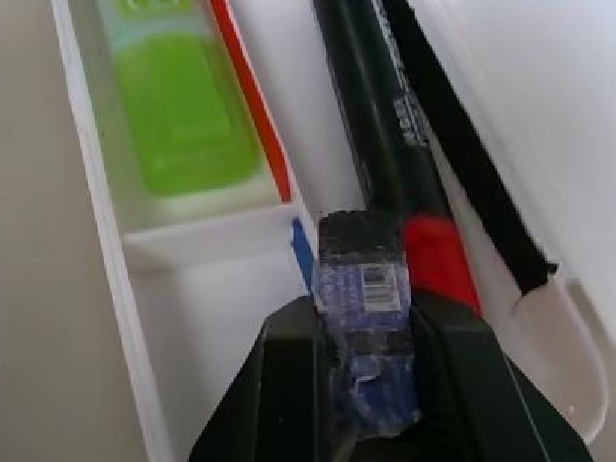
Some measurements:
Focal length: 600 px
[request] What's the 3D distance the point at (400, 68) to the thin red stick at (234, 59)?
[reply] That's roughly 3.9 centimetres.
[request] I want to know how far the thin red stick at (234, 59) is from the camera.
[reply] That's 14.1 centimetres.
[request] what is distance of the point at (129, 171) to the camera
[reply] Roughly 13.0 centimetres from the viewpoint.
